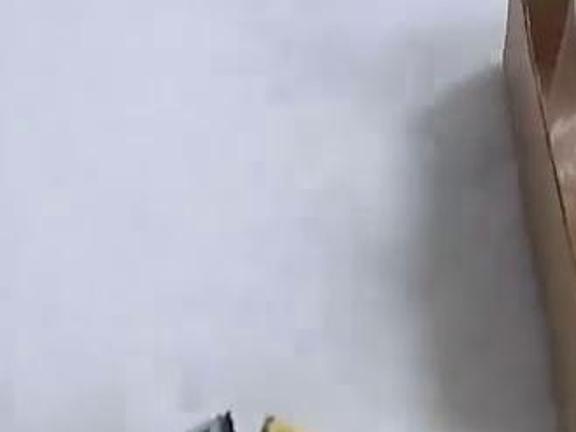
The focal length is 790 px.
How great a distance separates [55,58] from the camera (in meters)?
0.332

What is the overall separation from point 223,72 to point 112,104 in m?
0.045

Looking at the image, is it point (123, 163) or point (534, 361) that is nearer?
point (534, 361)

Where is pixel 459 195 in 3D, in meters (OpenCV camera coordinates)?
(0.060, -0.007, 0.275)

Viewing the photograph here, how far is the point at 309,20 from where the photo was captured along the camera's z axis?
1.073ft

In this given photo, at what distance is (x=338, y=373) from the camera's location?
24.6 cm

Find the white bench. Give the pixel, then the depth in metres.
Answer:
(83, 170), 0.299 metres

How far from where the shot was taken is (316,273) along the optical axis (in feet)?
0.873

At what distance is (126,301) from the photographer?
26.7 cm

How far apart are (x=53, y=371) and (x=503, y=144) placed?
0.174 m

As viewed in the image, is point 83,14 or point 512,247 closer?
point 512,247

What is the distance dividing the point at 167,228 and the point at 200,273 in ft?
0.076

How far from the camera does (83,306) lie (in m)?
0.267

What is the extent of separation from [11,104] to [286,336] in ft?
0.504

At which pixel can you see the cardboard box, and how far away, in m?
[557, 291], 0.223 m

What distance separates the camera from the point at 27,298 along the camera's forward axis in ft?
0.890

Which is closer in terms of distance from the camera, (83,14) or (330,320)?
(330,320)

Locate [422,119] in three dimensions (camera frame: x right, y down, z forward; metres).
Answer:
(0.050, -0.035, 0.294)

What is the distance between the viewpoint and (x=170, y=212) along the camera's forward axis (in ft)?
0.934
